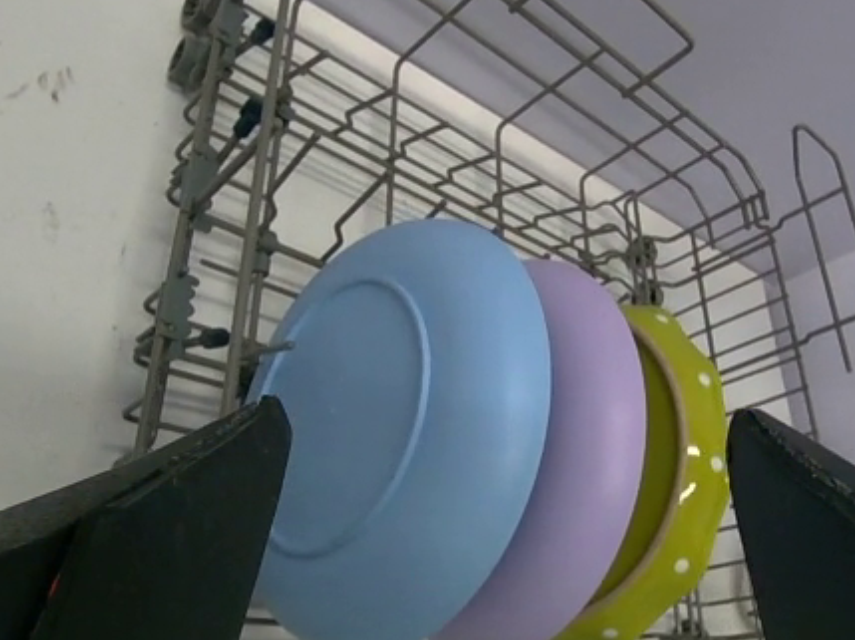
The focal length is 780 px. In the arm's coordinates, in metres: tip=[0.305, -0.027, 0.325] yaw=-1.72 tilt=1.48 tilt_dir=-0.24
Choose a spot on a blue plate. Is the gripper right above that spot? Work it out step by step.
Blue plate: pixel (411, 383)
Spot straight below the gripper: (18, 634)
Error right in the image ≈ 0.061 m
Error up in the image ≈ 0.078 m
Image right, in the arm's axes = (cos(yaw), sin(yaw)) = (cos(-1.72), sin(-1.72)) = (-0.149, -0.989)
Image up, in the arm's axes = (-sin(yaw), cos(yaw)) = (0.989, -0.149)
Move = error right · image right + error up · image up = 0.061 · (-0.149, -0.989) + 0.078 · (0.989, -0.149) = (0.068, -0.072) m
New position = tip + move = (0.305, -0.027) + (0.068, -0.072) = (0.373, -0.099) m
Length of the move = √(0.068² + (-0.072)²) = 0.099 m
Lined up (within 0.02 m)? 0.099 ≥ 0.02, so no
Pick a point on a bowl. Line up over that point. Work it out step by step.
Bowl: pixel (664, 555)
Spot straight below the gripper: (18, 634)
Error right in the image ≈ 0.198 m
Error up in the image ≈ 0.039 m
Image right, in the arm's axes = (cos(yaw), sin(yaw)) = (cos(-1.72), sin(-1.72)) = (-0.149, -0.989)
Image up, in the arm's axes = (-sin(yaw), cos(yaw)) = (0.989, -0.149)
Move = error right · image right + error up · image up = 0.198 · (-0.149, -0.989) + 0.039 · (0.989, -0.149) = (0.009, -0.202) m
New position = tip + move = (0.305, -0.027) + (0.009, -0.202) = (0.314, -0.229) m
Length of the move = √(0.009² + (-0.202)²) = 0.202 m
Lined up before moving (within 0.02 m)? 0.202 ≥ 0.02, so no
